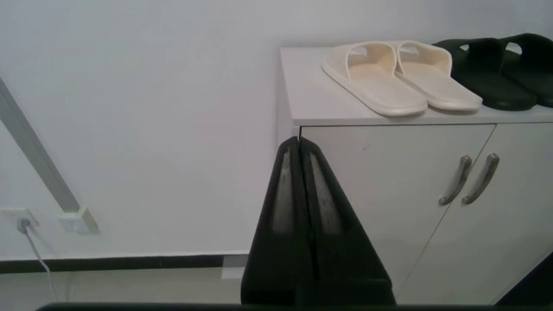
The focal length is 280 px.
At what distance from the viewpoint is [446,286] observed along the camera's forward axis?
0.542 metres

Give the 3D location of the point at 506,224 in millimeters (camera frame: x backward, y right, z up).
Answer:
(-431, 358, -104)

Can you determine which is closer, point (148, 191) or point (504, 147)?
point (504, 147)

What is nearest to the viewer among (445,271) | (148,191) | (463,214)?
(463,214)

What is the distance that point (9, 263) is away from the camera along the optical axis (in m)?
0.755

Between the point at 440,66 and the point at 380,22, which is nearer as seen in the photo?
the point at 440,66

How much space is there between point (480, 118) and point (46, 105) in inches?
26.79

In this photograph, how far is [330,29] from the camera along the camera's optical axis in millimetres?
482

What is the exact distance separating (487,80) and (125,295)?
92.3 cm

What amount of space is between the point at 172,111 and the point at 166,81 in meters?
0.057

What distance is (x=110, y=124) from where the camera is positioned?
21.29 inches

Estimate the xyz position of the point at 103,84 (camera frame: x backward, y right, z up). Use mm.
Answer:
(-495, -306, 130)

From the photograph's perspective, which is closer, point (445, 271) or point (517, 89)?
point (517, 89)

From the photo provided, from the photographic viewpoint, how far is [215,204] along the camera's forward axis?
2.237 ft

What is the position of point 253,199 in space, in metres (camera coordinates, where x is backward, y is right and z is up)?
(-0.679, -0.054, -0.102)

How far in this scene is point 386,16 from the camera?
479 millimetres

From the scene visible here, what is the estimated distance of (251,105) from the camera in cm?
53.9

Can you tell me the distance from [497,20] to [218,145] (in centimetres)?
57.0

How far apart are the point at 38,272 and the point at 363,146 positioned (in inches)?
38.12

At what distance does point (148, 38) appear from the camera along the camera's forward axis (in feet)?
1.509

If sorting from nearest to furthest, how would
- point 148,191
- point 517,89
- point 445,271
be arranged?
1. point 517,89
2. point 445,271
3. point 148,191

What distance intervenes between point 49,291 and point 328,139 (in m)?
0.905

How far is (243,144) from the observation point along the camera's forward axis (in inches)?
23.06
